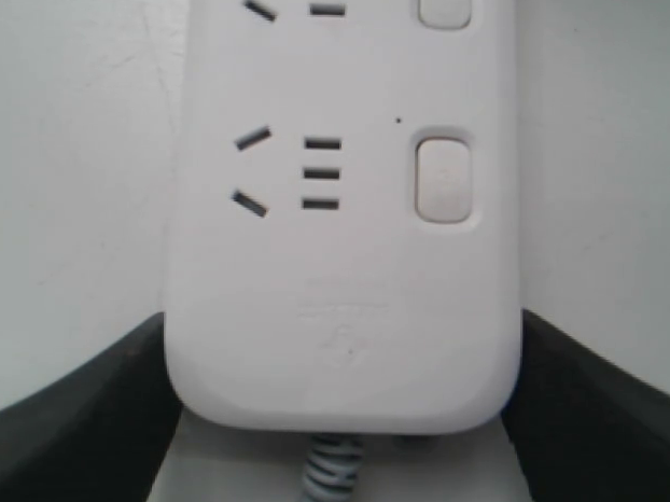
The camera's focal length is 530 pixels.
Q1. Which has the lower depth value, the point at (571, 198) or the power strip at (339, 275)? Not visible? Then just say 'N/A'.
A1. power strip at (339, 275)

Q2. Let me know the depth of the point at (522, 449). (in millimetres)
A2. 95

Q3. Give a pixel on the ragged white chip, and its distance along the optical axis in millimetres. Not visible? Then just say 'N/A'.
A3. N/A

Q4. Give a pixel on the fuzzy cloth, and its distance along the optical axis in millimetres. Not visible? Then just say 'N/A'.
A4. N/A

